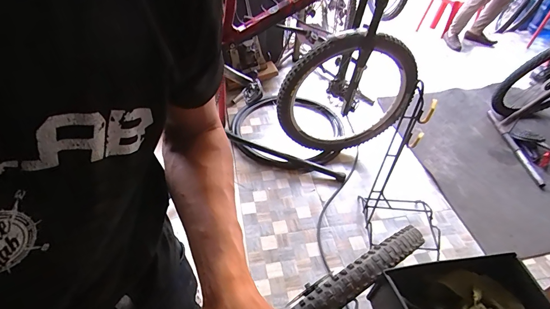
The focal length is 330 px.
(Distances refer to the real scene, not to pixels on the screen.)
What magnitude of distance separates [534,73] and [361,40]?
5.865 feet

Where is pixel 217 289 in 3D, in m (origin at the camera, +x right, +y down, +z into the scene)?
(-0.053, 0.123, 0.295)

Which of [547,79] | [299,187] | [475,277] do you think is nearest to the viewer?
[475,277]

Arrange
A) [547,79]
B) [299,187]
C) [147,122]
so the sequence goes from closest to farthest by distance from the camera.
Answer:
[147,122], [299,187], [547,79]

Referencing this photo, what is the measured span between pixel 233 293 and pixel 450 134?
2.124 metres

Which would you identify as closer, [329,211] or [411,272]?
[411,272]

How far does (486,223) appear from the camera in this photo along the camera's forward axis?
1522mm

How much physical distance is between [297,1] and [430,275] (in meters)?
0.958

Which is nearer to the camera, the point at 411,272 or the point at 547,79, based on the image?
the point at 411,272

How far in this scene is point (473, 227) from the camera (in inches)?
61.45

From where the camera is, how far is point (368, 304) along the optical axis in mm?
1266

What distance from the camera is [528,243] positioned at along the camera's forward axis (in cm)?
147.7

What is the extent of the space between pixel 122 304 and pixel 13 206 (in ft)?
0.807

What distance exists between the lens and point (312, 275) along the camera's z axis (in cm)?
135.9

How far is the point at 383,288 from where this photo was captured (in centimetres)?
64.4

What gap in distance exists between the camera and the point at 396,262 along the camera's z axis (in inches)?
27.54

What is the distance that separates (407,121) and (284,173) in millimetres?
790

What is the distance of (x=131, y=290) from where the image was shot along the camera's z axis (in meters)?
0.421

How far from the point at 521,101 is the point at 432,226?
128.9 cm

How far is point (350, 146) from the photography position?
1.866m

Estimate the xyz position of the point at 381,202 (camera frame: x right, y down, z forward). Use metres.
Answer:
(0.511, 0.232, 1.560)

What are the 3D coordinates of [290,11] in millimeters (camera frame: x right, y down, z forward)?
(55, -512, 1165)

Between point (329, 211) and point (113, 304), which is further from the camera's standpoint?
point (329, 211)
